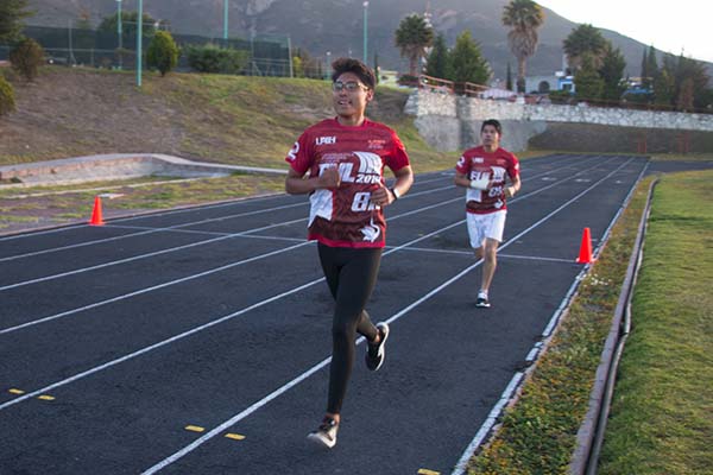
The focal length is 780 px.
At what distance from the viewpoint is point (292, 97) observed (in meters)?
45.7

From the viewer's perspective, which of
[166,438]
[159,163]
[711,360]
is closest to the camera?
[166,438]

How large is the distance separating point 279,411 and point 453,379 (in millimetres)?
1540

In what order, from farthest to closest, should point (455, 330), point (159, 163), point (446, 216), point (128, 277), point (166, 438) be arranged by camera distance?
1. point (159, 163)
2. point (446, 216)
3. point (128, 277)
4. point (455, 330)
5. point (166, 438)

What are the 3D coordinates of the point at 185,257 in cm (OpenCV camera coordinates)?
(-254, 29, 1160)

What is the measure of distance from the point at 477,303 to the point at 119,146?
2496 cm

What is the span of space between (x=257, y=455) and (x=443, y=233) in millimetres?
10684

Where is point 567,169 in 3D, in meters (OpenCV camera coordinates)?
(10.75, -3.48, 39.62)

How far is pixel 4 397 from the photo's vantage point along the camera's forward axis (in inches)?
215

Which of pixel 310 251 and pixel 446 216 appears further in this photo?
pixel 446 216

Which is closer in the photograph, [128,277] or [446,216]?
[128,277]

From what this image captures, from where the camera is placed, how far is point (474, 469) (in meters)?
4.43

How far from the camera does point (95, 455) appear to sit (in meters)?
4.50

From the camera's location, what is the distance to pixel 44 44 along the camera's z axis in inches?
1597

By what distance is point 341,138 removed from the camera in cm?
482

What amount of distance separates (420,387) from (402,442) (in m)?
1.10

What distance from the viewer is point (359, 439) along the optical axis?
4.85 m

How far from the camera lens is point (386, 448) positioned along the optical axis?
15.5 feet

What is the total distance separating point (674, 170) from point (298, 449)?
39303 mm

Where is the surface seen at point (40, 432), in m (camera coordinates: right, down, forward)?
(-1.95, 1.21, 4.80)

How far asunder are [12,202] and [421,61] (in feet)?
180

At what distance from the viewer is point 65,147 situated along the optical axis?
2866cm
